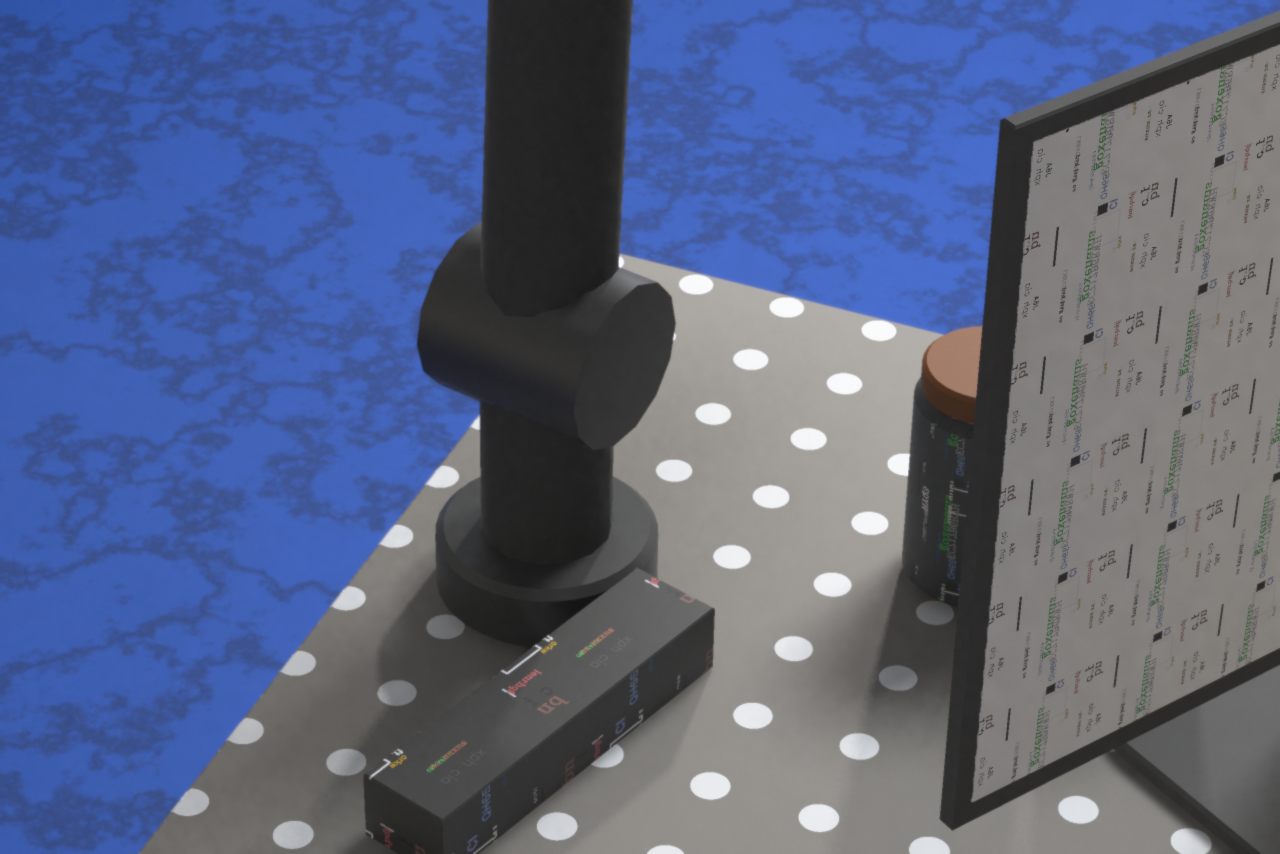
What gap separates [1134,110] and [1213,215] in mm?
78

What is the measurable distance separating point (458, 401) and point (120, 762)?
1.625ft

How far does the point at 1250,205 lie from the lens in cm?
136.9

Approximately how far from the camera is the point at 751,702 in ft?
5.449

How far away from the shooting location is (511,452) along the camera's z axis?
1649 millimetres

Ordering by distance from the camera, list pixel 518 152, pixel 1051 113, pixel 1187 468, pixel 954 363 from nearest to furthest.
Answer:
pixel 1051 113
pixel 1187 468
pixel 518 152
pixel 954 363

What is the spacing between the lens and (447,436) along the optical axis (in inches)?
115.86

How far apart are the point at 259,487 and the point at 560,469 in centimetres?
126.3

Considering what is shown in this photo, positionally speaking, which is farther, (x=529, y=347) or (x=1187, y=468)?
(x=529, y=347)

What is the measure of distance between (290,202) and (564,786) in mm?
1661

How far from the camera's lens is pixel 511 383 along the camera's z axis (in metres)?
1.611

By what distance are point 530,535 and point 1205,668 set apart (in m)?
0.330

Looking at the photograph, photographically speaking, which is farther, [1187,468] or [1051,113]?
[1187,468]

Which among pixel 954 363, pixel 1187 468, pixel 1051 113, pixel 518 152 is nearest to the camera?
pixel 1051 113

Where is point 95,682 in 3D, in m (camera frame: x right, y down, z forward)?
(-0.401, 0.188, 2.695)

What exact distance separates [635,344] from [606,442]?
46 mm

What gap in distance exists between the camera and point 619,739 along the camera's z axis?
1.636 metres

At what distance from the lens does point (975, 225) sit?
3.200 metres

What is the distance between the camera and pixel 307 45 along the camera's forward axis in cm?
342.7

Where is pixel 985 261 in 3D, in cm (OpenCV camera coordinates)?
(29.8, -14.3, 315.5)

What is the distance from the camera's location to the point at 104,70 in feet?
11.109

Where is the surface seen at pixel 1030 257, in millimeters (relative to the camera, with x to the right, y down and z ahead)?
(139, -60, 1306)
